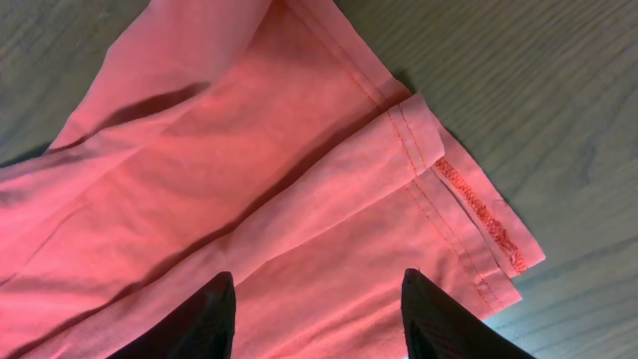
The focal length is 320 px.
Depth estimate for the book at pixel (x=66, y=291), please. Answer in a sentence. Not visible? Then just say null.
null
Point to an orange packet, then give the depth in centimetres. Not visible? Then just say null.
null
